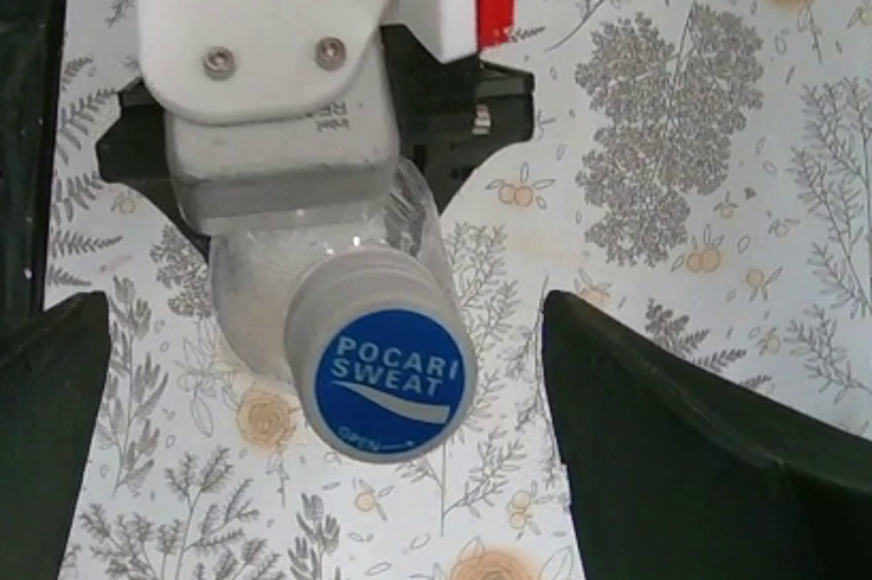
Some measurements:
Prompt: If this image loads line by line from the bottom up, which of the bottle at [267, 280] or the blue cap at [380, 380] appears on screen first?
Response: the blue cap

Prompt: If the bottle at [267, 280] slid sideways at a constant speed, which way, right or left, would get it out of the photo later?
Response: right

